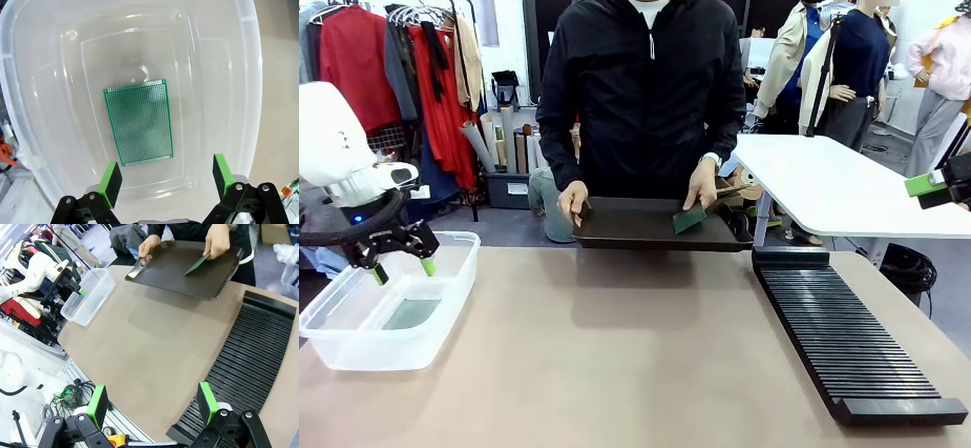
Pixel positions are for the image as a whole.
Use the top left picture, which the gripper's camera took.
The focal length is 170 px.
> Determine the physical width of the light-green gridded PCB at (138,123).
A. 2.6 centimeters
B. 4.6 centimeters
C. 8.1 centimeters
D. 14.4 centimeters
C
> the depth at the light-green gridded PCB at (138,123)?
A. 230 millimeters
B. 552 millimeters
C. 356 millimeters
A
